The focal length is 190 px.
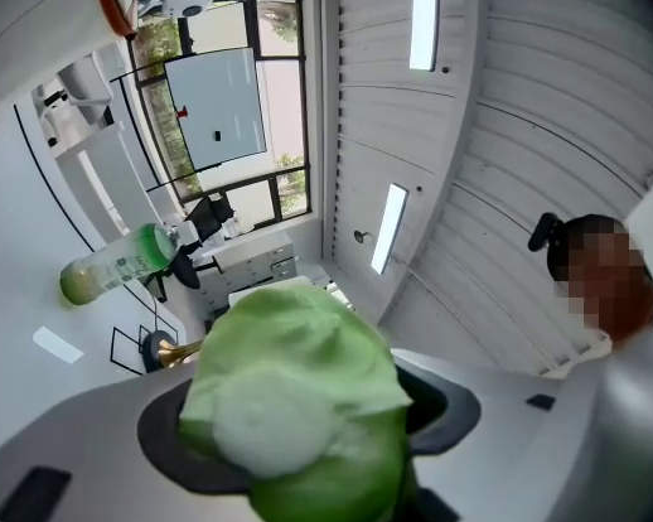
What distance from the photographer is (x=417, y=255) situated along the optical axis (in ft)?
7.21

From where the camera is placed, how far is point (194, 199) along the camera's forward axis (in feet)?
8.08

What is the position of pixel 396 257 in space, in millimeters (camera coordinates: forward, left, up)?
(2675, -999, 45)

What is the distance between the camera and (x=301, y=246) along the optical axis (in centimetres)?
401.3

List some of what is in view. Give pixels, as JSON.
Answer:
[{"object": "cabbage", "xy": [305, 425]}]

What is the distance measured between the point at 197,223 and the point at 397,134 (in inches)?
93.50

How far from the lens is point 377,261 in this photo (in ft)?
8.16

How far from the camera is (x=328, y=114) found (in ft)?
7.83

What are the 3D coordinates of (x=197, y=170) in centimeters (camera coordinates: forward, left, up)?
(178.7, 146.0, 105.0)

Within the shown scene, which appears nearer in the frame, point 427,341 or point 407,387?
point 407,387

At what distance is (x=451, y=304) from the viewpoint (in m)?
2.07

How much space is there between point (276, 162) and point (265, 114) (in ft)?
2.55

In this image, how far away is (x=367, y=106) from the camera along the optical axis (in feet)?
6.50

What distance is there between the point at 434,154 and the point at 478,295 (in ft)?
4.86

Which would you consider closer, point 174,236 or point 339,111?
point 174,236

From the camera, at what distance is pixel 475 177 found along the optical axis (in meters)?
1.36

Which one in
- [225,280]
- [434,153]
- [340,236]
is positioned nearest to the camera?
[434,153]

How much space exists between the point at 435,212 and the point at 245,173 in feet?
8.79
